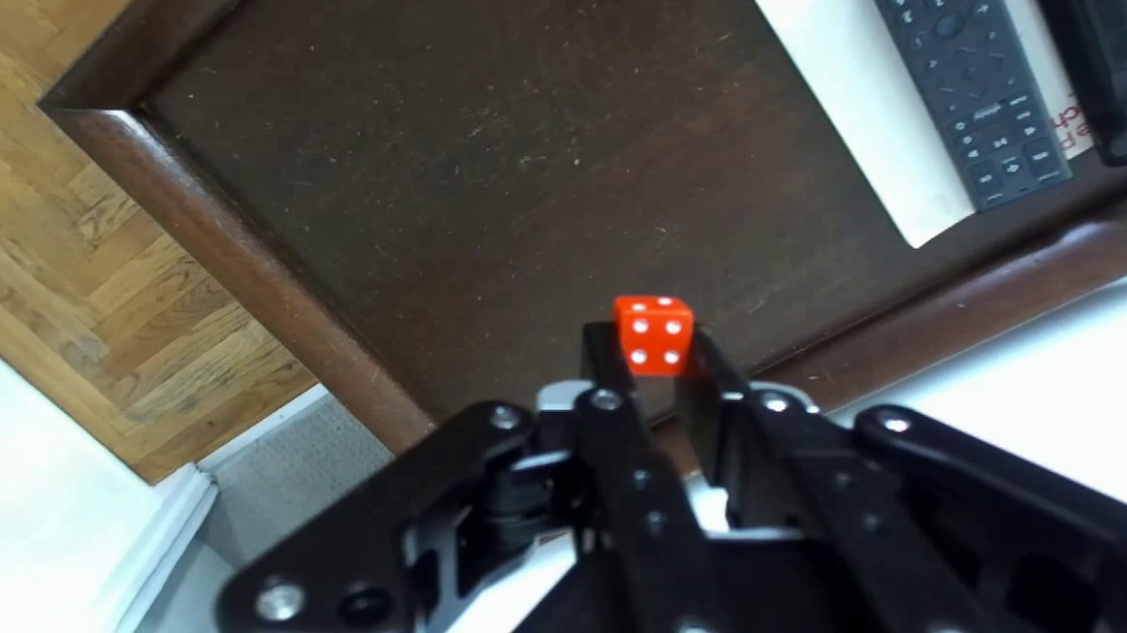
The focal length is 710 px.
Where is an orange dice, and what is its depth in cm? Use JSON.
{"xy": [651, 316], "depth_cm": 15.8}
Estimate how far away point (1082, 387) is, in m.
0.425
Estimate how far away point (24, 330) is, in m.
1.374
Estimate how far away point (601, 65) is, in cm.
38.4
